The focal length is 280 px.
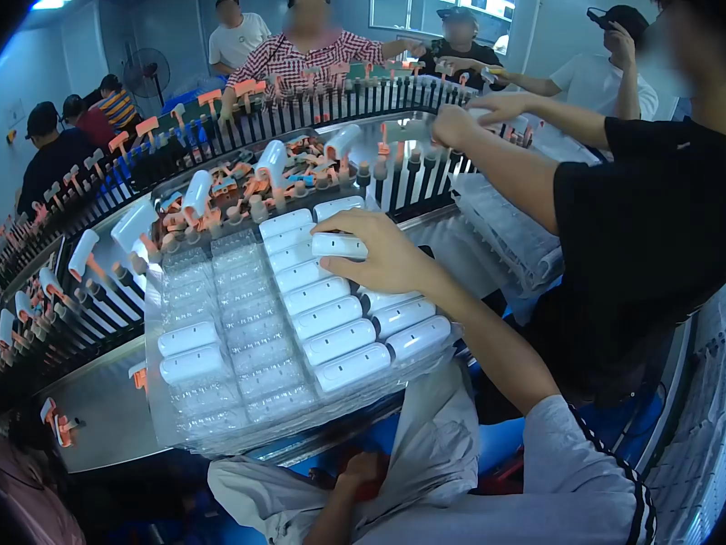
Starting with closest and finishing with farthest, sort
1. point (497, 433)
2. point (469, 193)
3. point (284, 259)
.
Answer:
1. point (284, 259)
2. point (469, 193)
3. point (497, 433)

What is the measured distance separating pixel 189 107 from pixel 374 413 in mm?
1449

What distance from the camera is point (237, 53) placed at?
1.534 metres

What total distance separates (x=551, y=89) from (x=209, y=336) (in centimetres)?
147.9

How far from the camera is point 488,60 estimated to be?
112.3cm

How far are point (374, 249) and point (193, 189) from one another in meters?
0.253

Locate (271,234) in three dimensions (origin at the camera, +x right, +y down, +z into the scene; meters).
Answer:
(-0.124, -0.052, 0.361)

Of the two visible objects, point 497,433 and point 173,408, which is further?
point 497,433

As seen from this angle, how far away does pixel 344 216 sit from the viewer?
1.043ft

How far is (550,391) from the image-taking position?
28.8 centimetres

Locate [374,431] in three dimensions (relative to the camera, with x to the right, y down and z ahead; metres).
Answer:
(0.047, 0.703, 1.092)

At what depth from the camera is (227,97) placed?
765 millimetres

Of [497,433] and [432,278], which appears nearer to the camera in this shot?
[432,278]

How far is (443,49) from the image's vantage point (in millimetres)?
1184

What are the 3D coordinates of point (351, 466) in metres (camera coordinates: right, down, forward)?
(-0.029, 0.449, 0.534)

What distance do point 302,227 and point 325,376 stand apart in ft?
0.659

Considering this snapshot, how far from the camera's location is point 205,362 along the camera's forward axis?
9.37 inches

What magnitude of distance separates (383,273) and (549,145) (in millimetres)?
872

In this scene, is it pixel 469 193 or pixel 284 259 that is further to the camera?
pixel 469 193

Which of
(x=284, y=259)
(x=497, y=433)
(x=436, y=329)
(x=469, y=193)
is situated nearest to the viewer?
(x=436, y=329)

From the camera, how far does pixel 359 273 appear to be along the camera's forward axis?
299mm

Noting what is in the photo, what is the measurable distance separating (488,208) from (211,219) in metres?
0.528

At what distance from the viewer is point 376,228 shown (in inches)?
11.58
